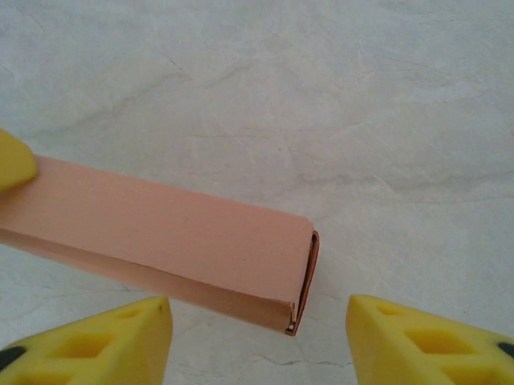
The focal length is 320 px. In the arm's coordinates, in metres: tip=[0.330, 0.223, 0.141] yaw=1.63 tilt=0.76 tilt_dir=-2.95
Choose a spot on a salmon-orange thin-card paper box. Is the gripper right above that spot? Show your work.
Salmon-orange thin-card paper box: pixel (238, 260)
Where the gripper would land: (282, 298)
Gap right in the image ≈ -0.009 m
Gap up in the image ≈ 0.017 m
Image right, in the arm's axes = (cos(yaw), sin(yaw)) = (cos(1.63), sin(1.63)) = (-0.059, 0.998)
Image up, in the arm's axes = (-sin(yaw), cos(yaw)) = (-0.998, -0.059)
Move = gap right × image right + gap up × image up = -0.009 × (-0.059, 0.998) + 0.017 × (-0.998, -0.059) = (-0.016, -0.010) m
Target = tip + move = (0.330, 0.223) + (-0.016, -0.010) = (0.314, 0.213) m
Length of the move = √((-0.016)² + (-0.010)²) = 0.019 m
Lined up (within 0.02 m)? 0.019 < 0.02, so yes
